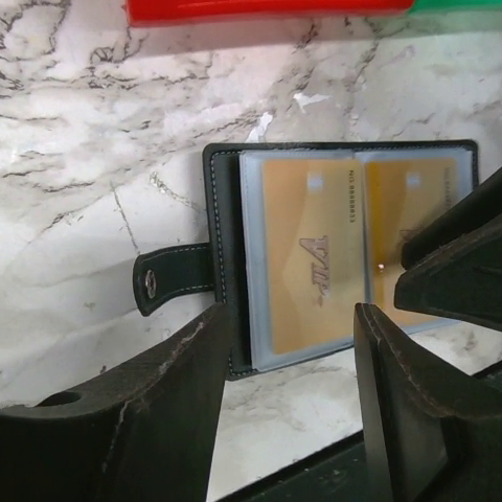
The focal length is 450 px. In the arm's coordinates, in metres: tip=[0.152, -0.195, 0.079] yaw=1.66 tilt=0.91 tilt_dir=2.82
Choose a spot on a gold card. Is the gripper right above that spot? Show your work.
Gold card: pixel (313, 194)
Going straight down, the gripper lands at: (243, 294)
Gap right in the picture ≈ 0.032 m
Gap up in the picture ≈ 0.043 m
Picture right, in the arm's axes = (cos(yaw), sin(yaw)) = (cos(1.66), sin(1.66)) = (-0.089, 0.996)
Picture up, in the arm's axes = (-sin(yaw), cos(yaw)) = (-0.996, -0.089)
Move = gap right × picture right + gap up × picture up = 0.032 × (-0.089, 0.996) + 0.043 × (-0.996, -0.089) = (-0.046, 0.028) m
Target = tip + move = (0.152, -0.195) + (-0.046, 0.028) = (0.106, -0.167) m
Length of the move = √((-0.046)² + 0.028²) = 0.054 m
Lined up (within 0.02 m)? 0.054 ≥ 0.02, so no
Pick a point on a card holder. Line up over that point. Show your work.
Card holder: pixel (196, 267)
Going straight down, the gripper lands at: (243, 294)
Gap right in the picture ≈ -0.018 m
Gap up in the picture ≈ 0.012 m
Picture right, in the arm's axes = (cos(yaw), sin(yaw)) = (cos(1.66), sin(1.66)) = (-0.089, 0.996)
Picture up, in the arm's axes = (-sin(yaw), cos(yaw)) = (-0.996, -0.089)
Move = gap right × picture right + gap up × picture up = -0.018 × (-0.089, 0.996) + 0.012 × (-0.996, -0.089) = (-0.010, -0.019) m
Target = tip + move = (0.152, -0.195) + (-0.010, -0.019) = (0.142, -0.214) m
Length of the move = √((-0.010)² + (-0.019)²) = 0.021 m
Lined up before moving (within 0.02 m)? 0.021 ≥ 0.02, so no
